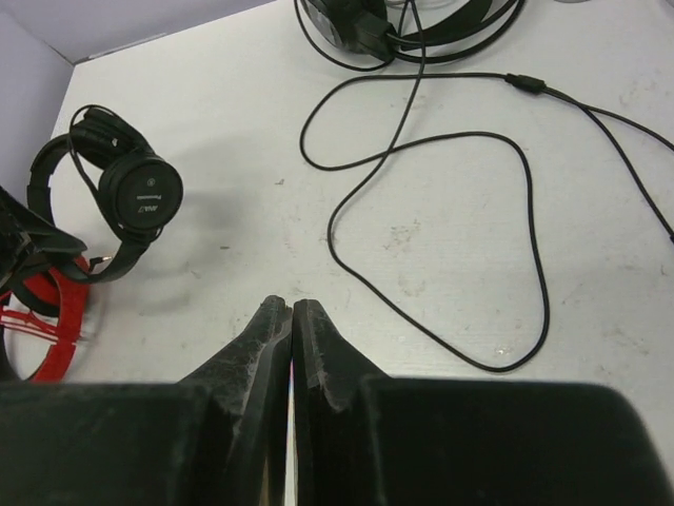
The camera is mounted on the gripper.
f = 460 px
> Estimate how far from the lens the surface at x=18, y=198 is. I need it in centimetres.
68.4 cm.
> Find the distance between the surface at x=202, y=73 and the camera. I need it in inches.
23.9 in.
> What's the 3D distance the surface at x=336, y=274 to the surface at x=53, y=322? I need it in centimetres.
34.8 cm.
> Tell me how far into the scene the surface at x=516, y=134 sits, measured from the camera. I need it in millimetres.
408 mm.
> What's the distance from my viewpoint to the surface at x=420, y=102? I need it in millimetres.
458 mm.
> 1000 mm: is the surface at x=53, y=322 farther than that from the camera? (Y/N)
N.
